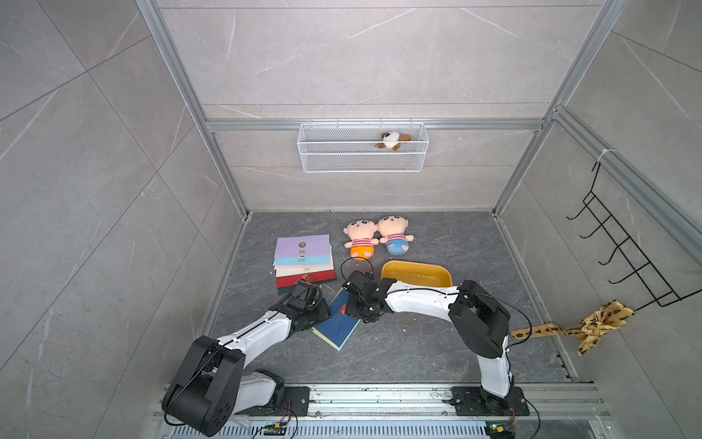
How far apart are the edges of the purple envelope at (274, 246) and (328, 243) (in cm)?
22.5
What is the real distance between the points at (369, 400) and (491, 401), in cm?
31.9
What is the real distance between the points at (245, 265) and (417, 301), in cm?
73.9
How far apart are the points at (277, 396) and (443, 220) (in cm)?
91.9
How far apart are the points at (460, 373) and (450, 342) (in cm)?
9.2
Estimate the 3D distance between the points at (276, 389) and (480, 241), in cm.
92.6
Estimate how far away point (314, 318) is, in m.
0.779
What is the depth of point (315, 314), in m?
0.787
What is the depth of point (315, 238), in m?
1.135
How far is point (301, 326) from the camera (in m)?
0.673
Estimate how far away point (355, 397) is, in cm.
76.3
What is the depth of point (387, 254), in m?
1.066
